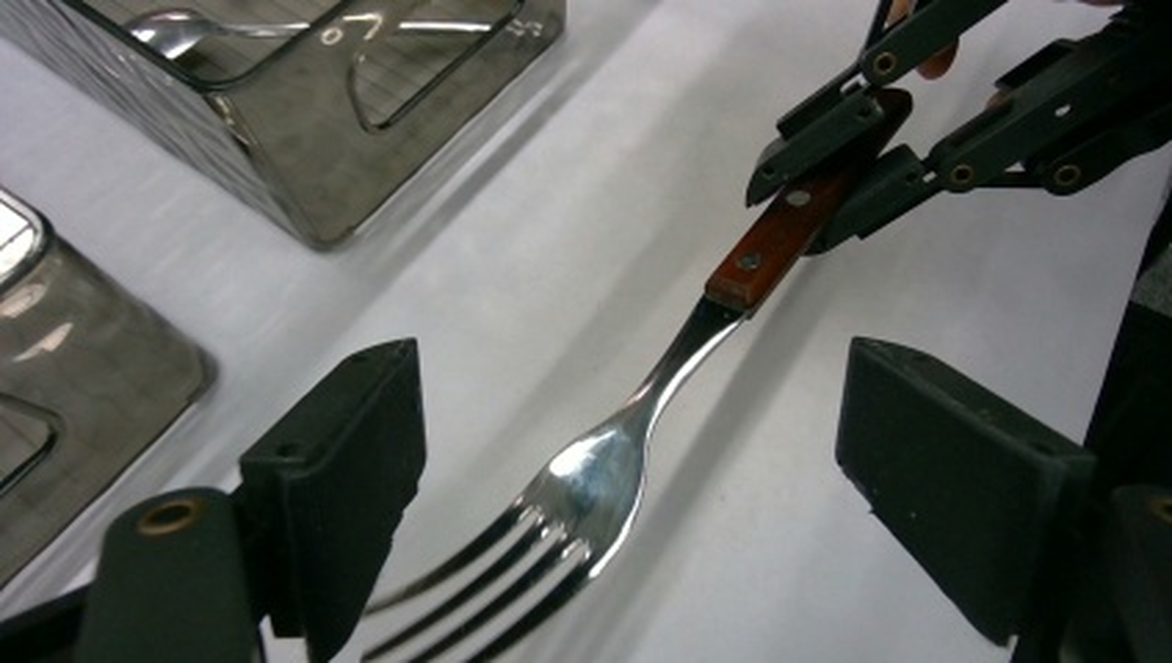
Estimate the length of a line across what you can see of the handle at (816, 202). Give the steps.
Physical span ≈ 1.4 cm
Edges: (793, 183), (834, 217)
Apparent span = √((834 − 793)² + (217 − 183)²) = 53 px
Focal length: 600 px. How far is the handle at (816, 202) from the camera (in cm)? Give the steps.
Distance = focal length × physical span / apparent span = 600 × 1.4 / 53 = 15.8 cm
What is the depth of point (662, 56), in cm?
26.1
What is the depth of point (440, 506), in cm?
17.8
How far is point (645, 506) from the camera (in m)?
0.18
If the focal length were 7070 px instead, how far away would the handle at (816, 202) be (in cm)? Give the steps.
Distance = focal length × physical span / apparent span = 7070 × 1.4 / 53 = 186.8 cm
